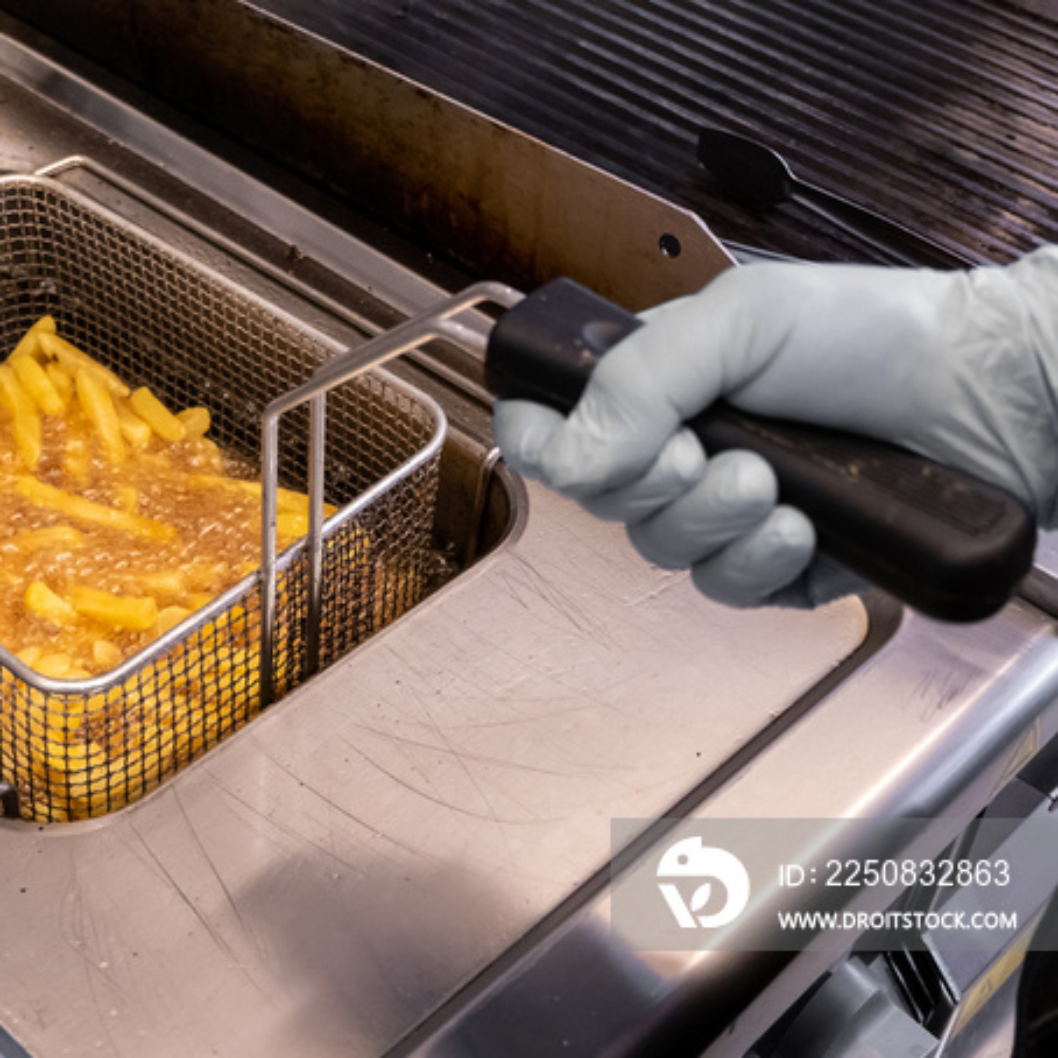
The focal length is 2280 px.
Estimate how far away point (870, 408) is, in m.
0.626
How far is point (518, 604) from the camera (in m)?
0.786
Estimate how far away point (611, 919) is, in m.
0.692
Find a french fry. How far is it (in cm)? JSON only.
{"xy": [92, 511], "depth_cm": 84.7}
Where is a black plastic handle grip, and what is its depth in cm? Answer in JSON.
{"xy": [814, 467], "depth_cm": 59.2}
